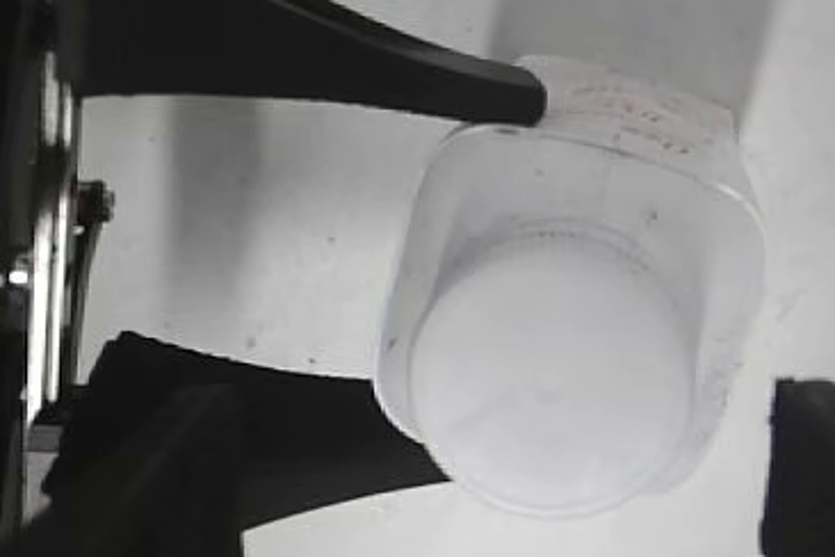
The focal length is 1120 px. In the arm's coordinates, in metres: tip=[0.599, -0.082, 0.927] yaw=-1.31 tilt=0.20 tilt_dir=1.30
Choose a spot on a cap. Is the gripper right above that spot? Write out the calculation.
Cap: pixel (544, 373)
Spot straight below the gripper: (532, 379)
Offset right in the image ≈ 0.001 m
Offset up in the image ≈ 0.001 m
Image right, in the arm's axes = (cos(yaw), sin(yaw)) = (cos(-1.31), sin(-1.31)) = (0.258, -0.966)
Image up, in the arm's axes = (-sin(yaw), cos(yaw)) = (0.966, 0.258)
Move = offset right × image right + offset up × image up = 0.001 × (0.258, -0.966) + 0.001 × (0.966, 0.258) = (0.001, -0.001) m
Goal = tip + move = (0.599, -0.082) + (0.001, -0.001) = (0.600, -0.083) m
Distance to move = √(0.001² + (-0.001)²) = 0.001 m
Lined up (within 0.02 m)? 0.001 < 0.02, so yes
